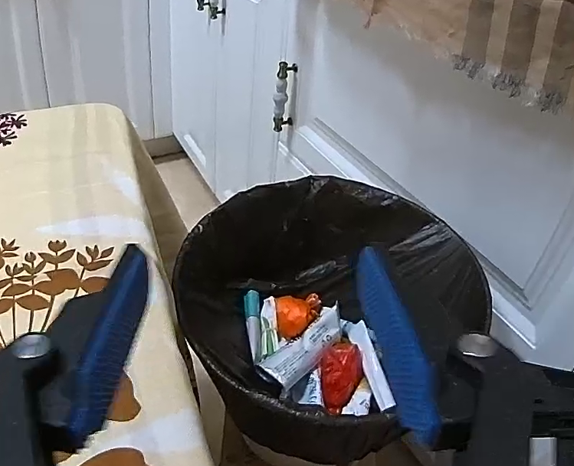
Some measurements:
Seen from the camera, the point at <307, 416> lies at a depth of 0.294 metres.
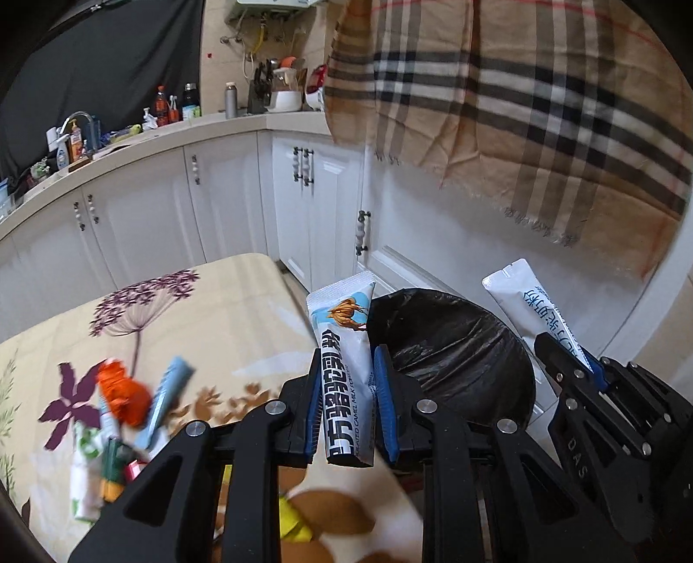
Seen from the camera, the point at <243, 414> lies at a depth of 0.168 metres.
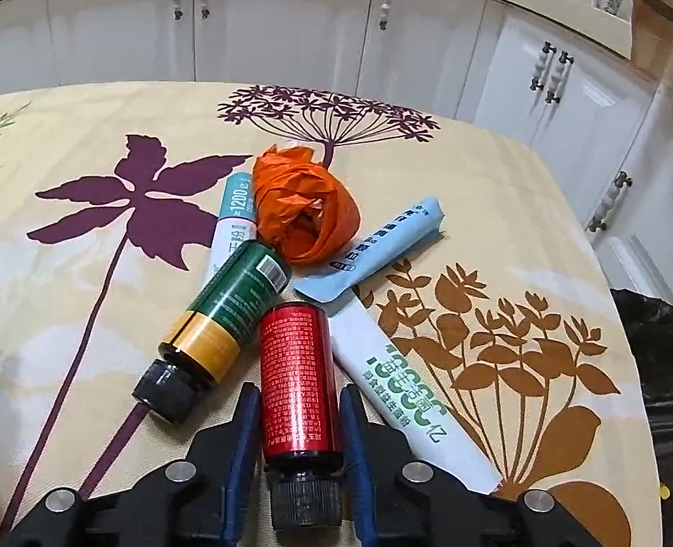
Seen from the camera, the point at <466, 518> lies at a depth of 0.064 metres.
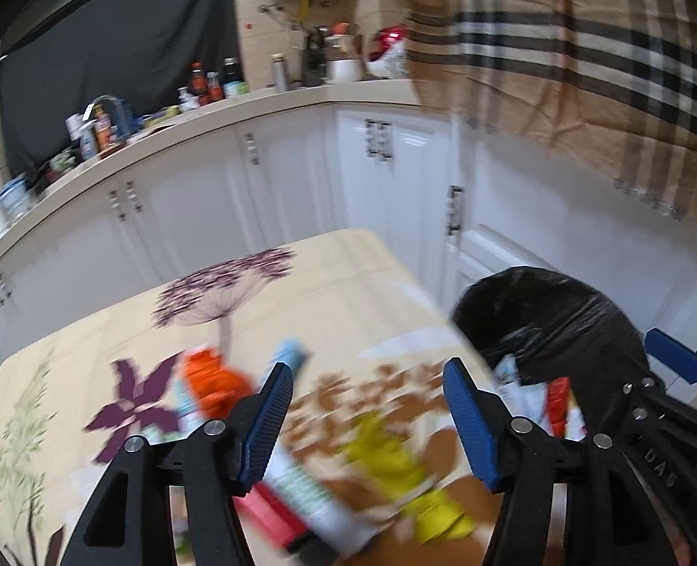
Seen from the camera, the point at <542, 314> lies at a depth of 0.372 metres.
